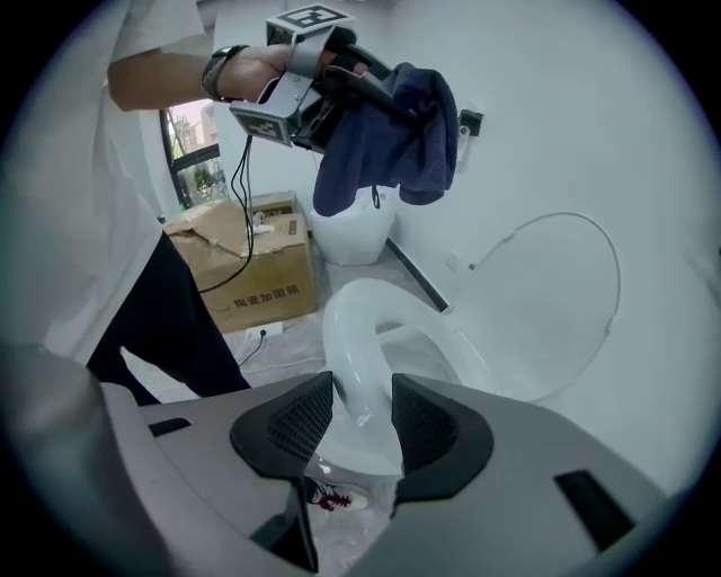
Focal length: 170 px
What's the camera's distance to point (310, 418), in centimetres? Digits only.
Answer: 7.7
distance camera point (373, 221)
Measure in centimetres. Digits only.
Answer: 113.9
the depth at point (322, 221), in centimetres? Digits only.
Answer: 112.3
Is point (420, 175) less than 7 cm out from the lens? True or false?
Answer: false
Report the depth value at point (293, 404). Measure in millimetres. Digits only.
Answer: 66
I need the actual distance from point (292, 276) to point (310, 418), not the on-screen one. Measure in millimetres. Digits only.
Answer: 801
